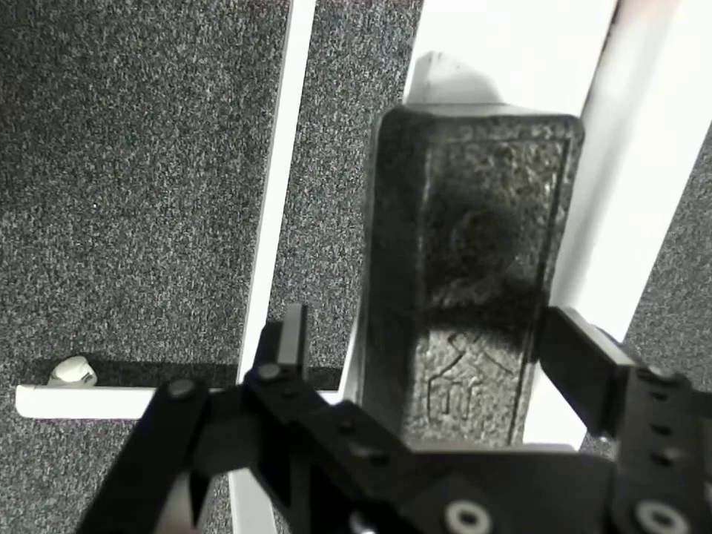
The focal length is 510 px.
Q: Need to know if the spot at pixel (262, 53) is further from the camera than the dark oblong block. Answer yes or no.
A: yes
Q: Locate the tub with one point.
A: I can't see the tub here.
